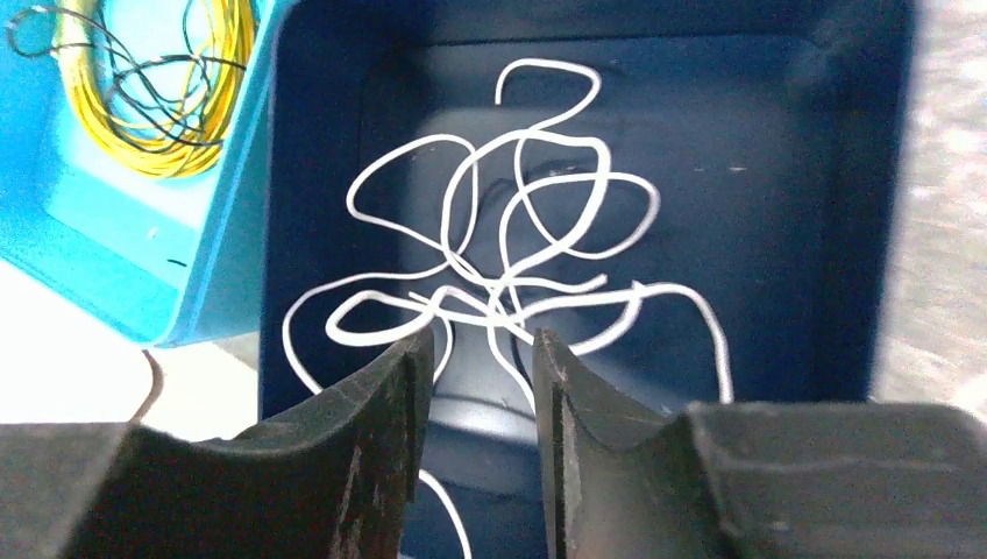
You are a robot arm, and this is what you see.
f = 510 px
Input: what's the side-to-side gap from the fingers to the navy tray @ [748, 107]
Roughly is fine.
Output: Right by 9 cm
Input: How far ahead along the tool axis is the navy tray @ [748, 107] from the TCP? Roughly is fine.
Output: 8 cm
